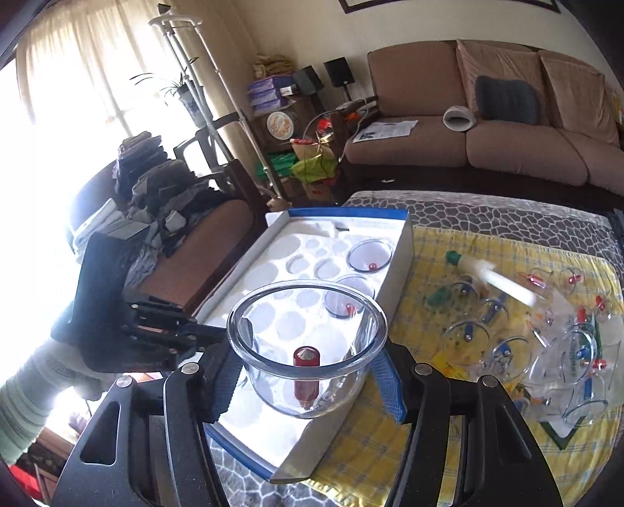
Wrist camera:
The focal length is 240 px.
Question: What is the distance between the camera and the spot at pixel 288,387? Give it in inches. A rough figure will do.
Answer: 3in

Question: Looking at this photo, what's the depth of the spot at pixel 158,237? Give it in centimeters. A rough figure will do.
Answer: 87cm

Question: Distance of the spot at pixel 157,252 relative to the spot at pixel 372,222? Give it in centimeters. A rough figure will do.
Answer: 83cm

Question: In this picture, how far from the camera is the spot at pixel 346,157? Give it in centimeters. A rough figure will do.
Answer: 119cm

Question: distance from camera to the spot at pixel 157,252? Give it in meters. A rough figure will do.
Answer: 0.83m

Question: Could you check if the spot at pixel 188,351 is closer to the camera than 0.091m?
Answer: no

